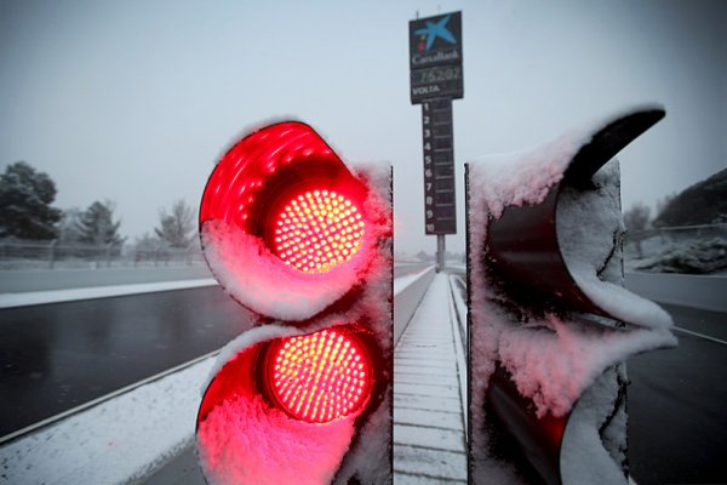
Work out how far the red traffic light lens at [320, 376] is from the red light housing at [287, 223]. 10.3 inches
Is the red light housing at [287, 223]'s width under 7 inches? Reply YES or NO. NO
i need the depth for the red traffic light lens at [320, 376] 24.9 inches
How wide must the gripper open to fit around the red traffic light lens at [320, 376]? 6.6 inches
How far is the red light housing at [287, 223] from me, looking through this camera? 26.0 inches
